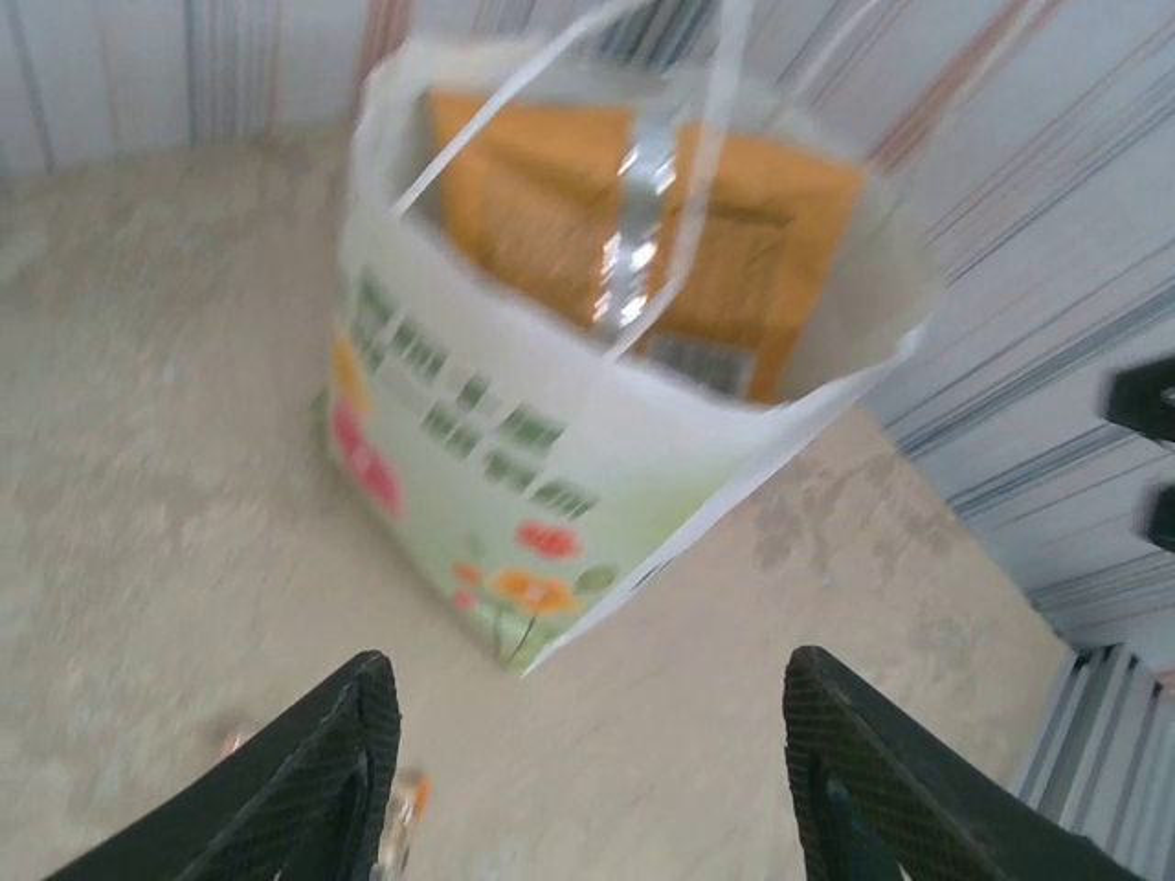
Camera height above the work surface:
0.397 meters
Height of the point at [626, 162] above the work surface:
0.245 meters
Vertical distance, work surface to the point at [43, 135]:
0.024 meters
